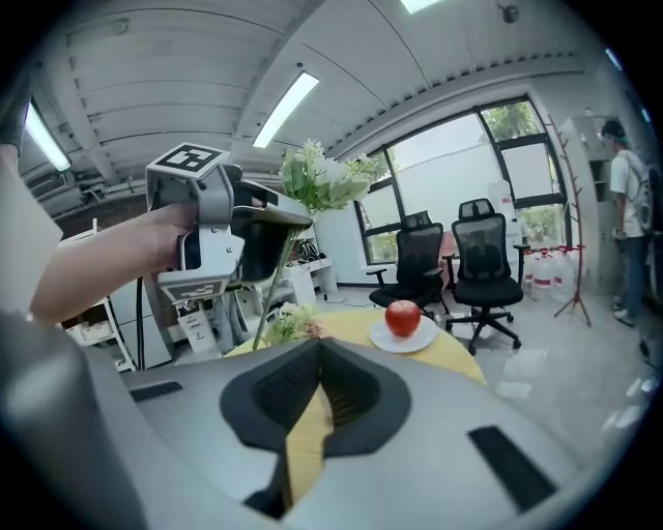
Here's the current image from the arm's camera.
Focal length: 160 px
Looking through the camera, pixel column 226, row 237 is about 11.8 cm away.
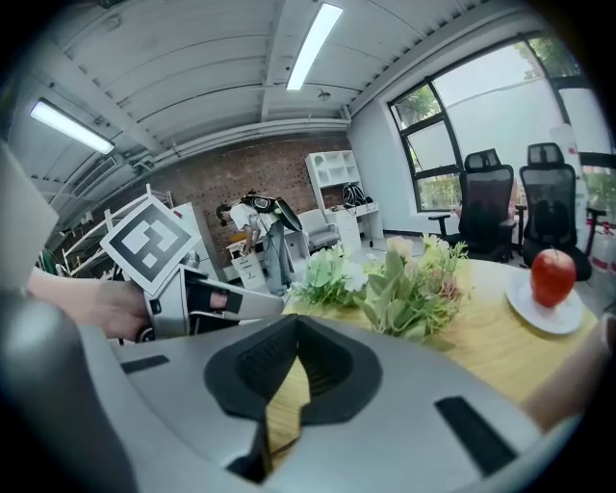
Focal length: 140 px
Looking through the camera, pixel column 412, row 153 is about 200.8 cm away.
